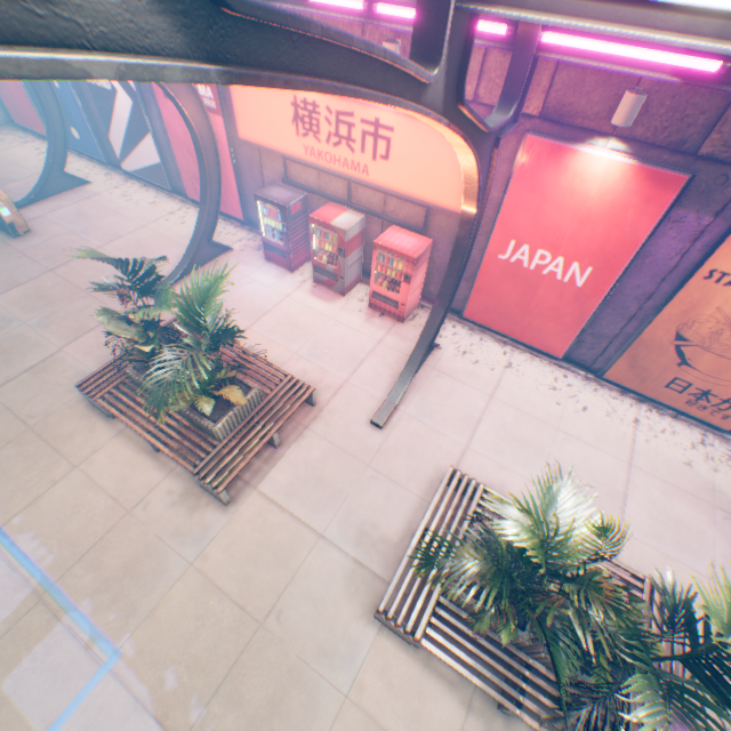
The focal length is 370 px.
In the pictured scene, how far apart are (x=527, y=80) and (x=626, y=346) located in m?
5.61

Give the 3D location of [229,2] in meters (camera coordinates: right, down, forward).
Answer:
(-0.51, -1.35, 1.36)

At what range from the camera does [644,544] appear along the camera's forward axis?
6.54m

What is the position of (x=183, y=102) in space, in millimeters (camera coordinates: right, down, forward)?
(-4135, -5976, 8297)

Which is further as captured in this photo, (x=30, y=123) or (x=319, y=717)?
(x=30, y=123)

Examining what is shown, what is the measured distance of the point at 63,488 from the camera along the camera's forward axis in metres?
6.55

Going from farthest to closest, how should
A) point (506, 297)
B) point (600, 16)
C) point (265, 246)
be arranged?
point (265, 246), point (506, 297), point (600, 16)

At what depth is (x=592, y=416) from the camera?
826 centimetres

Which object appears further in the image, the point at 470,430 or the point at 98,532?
the point at 470,430

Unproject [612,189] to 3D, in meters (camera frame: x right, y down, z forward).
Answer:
(4.25, -3.03, 6.28)

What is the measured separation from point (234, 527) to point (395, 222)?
7.52m

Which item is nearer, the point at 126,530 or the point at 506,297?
the point at 126,530

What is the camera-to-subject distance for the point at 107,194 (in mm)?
13203

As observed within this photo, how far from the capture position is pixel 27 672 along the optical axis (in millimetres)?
4969

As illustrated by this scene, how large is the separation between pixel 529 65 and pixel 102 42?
19.5ft

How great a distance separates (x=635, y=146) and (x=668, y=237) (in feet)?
5.52

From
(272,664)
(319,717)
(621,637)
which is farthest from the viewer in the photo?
(272,664)

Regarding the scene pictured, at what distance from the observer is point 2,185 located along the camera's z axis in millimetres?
13164

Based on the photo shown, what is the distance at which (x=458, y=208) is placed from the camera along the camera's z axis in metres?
7.79

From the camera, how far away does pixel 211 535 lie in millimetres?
6203

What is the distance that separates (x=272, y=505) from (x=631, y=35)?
7.17 meters

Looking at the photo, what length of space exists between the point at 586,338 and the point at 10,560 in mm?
11646

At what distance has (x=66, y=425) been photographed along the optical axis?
24.0 feet
